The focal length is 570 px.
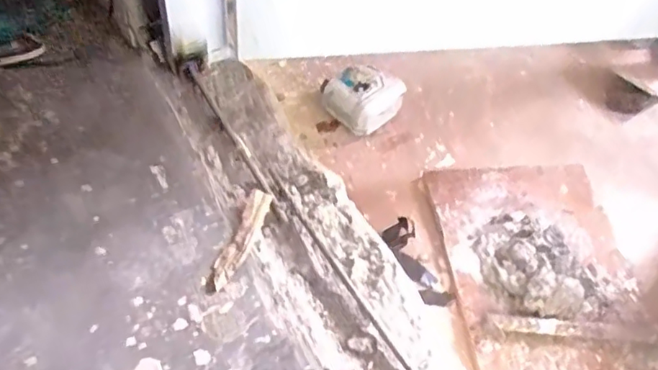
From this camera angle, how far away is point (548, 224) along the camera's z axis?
1.153 metres

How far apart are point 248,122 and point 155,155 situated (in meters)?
0.157

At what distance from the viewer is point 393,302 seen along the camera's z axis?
715 mm

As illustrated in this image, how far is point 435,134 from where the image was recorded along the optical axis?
52.39 inches

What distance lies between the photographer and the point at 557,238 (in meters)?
1.084

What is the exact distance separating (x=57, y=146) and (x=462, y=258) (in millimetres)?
733

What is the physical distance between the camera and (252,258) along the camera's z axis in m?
0.716

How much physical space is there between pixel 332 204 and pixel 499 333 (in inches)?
15.58

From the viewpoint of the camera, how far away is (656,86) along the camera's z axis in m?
1.582

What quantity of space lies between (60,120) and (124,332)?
0.428m

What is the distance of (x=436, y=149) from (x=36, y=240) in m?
0.860

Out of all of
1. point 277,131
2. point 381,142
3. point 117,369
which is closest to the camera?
point 117,369

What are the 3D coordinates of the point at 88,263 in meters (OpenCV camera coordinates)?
(-0.300, 0.098, 0.709)

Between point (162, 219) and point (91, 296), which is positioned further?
point (162, 219)

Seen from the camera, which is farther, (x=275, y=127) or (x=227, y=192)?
(x=275, y=127)

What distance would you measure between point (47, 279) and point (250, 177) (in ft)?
0.990

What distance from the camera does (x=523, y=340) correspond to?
0.965 metres

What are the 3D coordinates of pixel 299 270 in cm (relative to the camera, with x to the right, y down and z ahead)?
(-3.8, 11.0, 73.0)

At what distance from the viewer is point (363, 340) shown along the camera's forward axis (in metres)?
0.668

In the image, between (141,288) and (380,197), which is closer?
(141,288)

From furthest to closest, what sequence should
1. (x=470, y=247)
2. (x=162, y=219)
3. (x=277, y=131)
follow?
1. (x=470, y=247)
2. (x=277, y=131)
3. (x=162, y=219)

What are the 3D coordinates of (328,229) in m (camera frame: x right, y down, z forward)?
(0.000, 0.061, 0.782)

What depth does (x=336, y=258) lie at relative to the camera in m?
0.752
